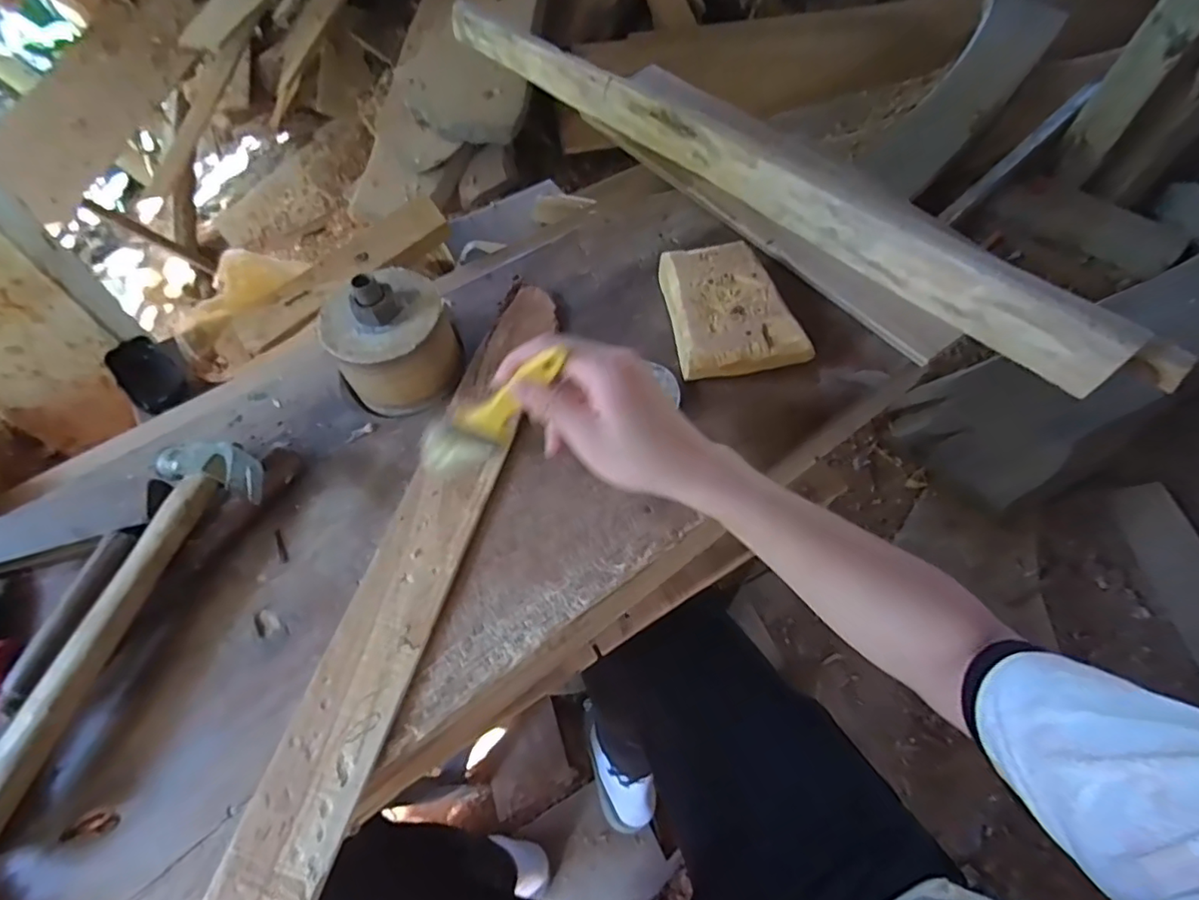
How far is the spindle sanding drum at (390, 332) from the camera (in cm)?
48.2
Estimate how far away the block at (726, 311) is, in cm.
51.2
